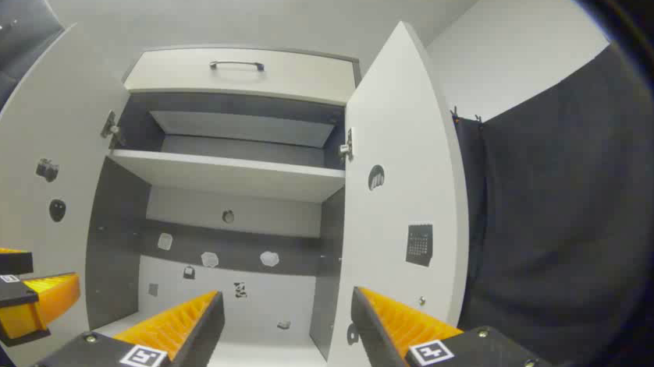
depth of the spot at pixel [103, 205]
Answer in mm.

361 mm

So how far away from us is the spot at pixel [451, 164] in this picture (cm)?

20.5 cm

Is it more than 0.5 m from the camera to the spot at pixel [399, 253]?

no

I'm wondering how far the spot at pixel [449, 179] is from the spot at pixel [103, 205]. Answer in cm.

58.5 cm

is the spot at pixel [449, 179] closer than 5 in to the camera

no

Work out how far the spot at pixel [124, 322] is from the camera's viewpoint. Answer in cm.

36.9 cm

